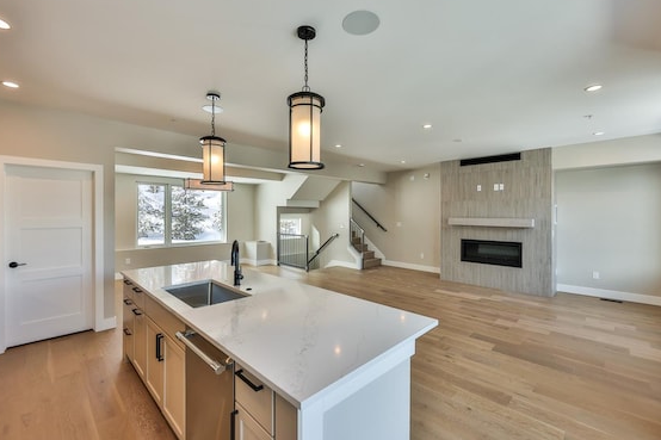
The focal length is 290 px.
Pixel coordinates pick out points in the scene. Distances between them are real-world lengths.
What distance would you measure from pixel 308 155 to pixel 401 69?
135 cm

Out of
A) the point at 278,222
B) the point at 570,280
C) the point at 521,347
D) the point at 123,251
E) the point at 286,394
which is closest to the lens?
the point at 286,394

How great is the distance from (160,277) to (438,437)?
2590mm

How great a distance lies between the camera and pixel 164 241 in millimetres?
7720

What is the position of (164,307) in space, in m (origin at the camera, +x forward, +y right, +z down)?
(1.97, -1.11, 0.58)

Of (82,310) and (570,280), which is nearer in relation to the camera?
(82,310)

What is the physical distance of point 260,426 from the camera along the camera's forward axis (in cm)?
119

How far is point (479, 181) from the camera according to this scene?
20.2 feet

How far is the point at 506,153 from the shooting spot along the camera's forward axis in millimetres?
5730

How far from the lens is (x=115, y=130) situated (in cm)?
376

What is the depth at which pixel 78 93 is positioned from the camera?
9.36 ft

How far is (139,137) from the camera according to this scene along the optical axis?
393 centimetres

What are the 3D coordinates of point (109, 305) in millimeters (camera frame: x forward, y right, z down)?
(3811, -2870, 1110)

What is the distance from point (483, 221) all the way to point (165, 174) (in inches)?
289

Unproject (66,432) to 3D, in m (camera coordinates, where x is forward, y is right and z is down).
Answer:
(2.03, -1.82, 1.46)

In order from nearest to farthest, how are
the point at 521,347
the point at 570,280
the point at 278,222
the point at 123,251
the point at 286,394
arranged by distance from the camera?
the point at 286,394 < the point at 521,347 < the point at 570,280 < the point at 123,251 < the point at 278,222

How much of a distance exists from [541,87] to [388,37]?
177cm

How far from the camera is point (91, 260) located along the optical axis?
3.71 m

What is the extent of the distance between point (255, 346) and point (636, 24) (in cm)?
293

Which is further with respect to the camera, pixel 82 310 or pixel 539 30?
pixel 82 310

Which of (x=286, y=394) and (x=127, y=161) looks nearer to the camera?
(x=286, y=394)

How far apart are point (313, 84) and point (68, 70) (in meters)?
2.02

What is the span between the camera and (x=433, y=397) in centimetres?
249
